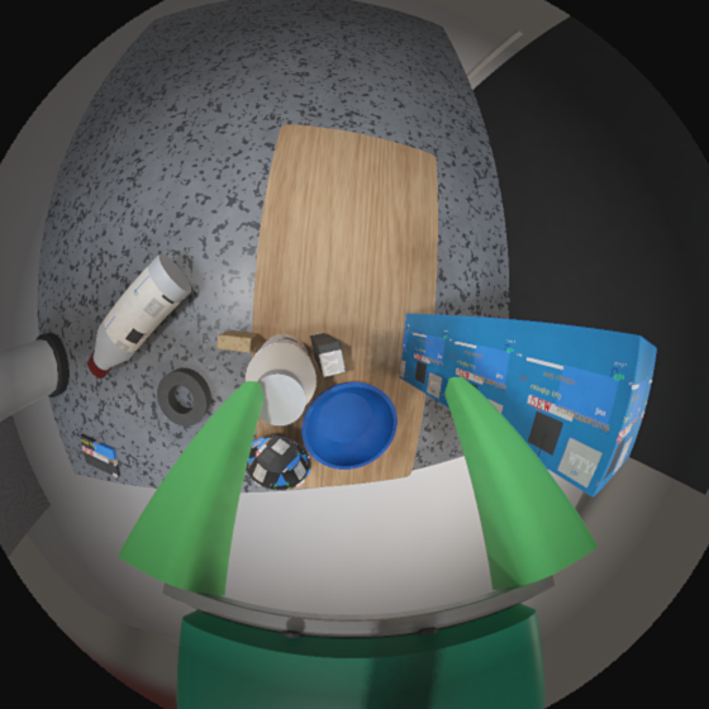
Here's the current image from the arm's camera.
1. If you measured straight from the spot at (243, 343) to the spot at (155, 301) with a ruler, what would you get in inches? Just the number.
3.8
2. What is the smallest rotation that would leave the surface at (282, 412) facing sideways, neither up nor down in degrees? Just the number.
90
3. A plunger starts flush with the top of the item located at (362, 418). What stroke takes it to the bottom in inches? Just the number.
1.1
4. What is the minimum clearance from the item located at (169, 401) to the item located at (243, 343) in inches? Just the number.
2.0
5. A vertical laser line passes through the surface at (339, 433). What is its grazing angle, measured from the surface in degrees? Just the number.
90
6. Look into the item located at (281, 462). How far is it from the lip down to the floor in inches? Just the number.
0.8
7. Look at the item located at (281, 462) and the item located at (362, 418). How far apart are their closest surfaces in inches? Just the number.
0.3
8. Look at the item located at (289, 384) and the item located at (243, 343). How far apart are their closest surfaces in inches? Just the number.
0.2
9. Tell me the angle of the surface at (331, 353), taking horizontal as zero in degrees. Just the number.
0
